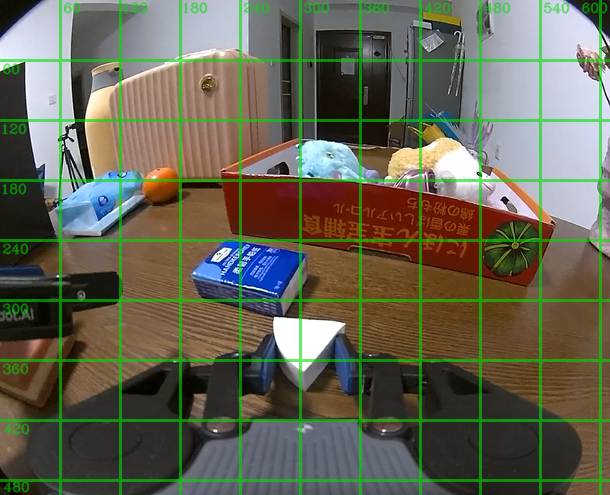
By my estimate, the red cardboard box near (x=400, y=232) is two hundred thirty-nine millimetres from the camera.
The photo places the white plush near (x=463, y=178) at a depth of two hundred thirty-one millimetres.
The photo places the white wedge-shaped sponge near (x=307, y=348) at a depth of one hundred thirty-five millimetres.
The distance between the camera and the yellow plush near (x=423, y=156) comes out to two hundred eighty-seven millimetres.
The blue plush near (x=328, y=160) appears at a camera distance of two hundred fifty-five millimetres.
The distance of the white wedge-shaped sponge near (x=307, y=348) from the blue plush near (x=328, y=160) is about one hundred eighty-nine millimetres.
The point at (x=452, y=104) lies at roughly two thousand one hundred twenty-one millimetres from the camera.
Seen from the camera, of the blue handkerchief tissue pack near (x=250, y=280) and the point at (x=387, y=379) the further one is the blue handkerchief tissue pack near (x=250, y=280).
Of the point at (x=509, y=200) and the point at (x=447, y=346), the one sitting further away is the point at (x=509, y=200).
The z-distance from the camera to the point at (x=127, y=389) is sixty-five millimetres.
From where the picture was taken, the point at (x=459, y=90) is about two thousand nineteen millimetres away.
